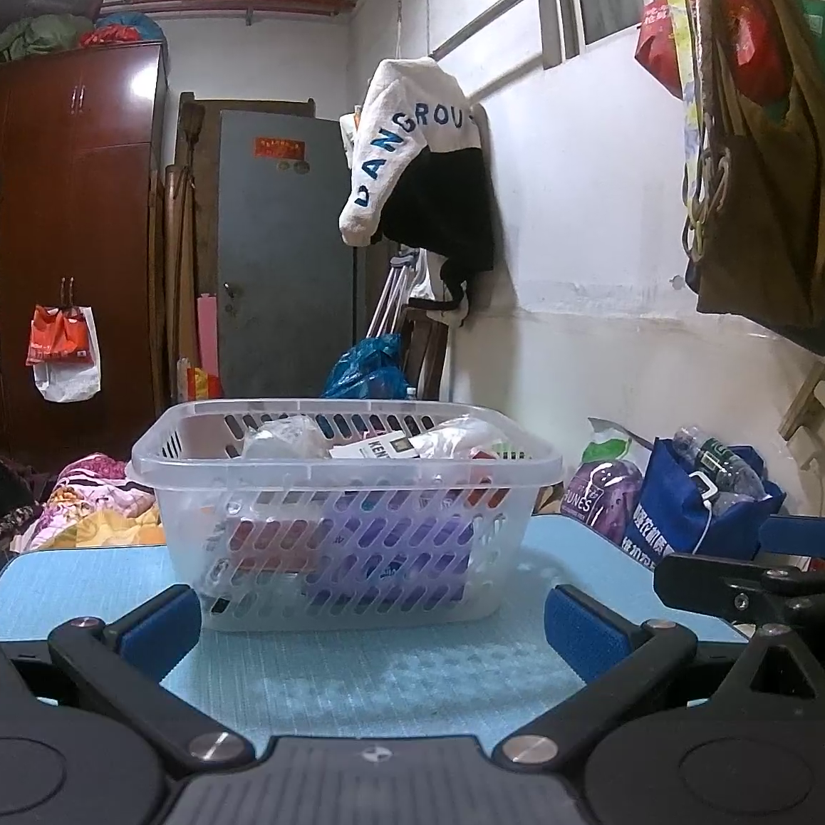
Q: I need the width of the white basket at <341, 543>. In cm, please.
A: 24.7 centimeters
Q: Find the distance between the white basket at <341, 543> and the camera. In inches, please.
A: 13.2 inches
